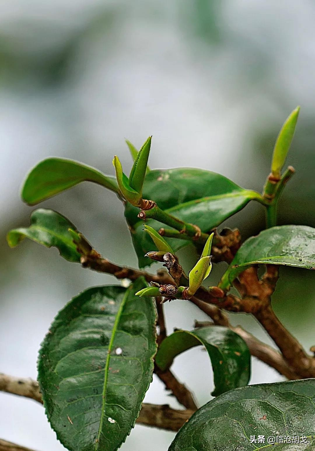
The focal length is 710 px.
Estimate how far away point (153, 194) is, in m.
0.29
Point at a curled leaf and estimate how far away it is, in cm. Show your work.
Location: (61, 178)
Endpoints: (24, 184), (113, 177)
Apparent span = √((113 - 24)² + (184 - 177)²) = 89 px
Real span ≈ 3.9 cm
Depth = focal length × real span / apparent span = 710 × 3.9 / 89 = 31.1 cm
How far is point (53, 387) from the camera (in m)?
0.25
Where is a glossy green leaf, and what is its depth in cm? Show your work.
Location: (187, 203)
Endpoints: (127, 222), (252, 190)
Apparent span = √((252 - 127)² + (222 - 190)²) = 129 px
Real span ≈ 5.3 cm
Depth = focal length × real span / apparent span = 710 × 5.3 / 129 = 29.2 cm
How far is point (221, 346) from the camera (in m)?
0.27
